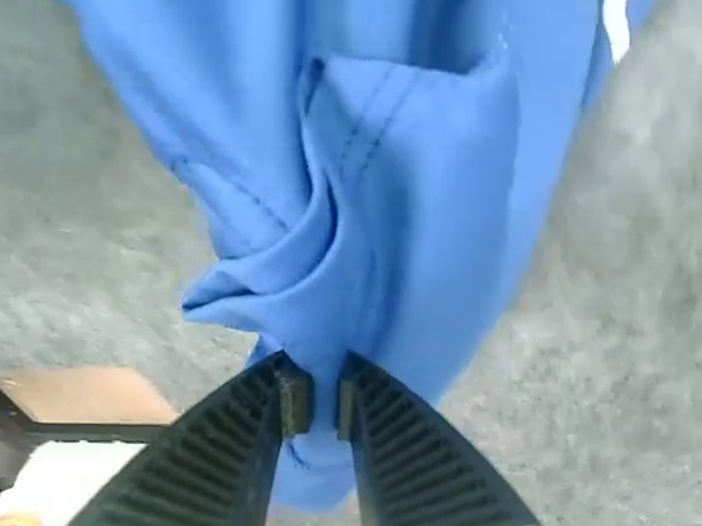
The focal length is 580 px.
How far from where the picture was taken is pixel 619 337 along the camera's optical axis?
0.226 meters

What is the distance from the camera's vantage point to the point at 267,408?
0.109 metres

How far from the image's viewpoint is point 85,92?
194 mm

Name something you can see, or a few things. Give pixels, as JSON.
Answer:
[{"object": "blue shirt", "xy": [358, 193]}]

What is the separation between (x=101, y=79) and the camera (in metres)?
0.192

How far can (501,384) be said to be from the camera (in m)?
0.238

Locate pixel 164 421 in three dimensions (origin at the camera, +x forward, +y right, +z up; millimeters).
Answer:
(255, -82, -70)

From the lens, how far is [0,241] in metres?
0.216

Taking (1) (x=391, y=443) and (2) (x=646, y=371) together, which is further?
(2) (x=646, y=371)

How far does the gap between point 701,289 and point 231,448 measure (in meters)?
0.193

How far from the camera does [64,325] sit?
0.232 metres

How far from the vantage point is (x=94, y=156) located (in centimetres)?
20.3

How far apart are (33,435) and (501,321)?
0.210 meters

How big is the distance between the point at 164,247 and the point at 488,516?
0.166 metres

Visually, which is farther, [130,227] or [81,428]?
[81,428]

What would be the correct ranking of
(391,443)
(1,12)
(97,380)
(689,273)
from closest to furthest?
(391,443), (1,12), (689,273), (97,380)

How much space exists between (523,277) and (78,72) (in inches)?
6.69

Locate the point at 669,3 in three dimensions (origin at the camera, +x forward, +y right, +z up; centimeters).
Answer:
(17.6, 9.7, 7.9)
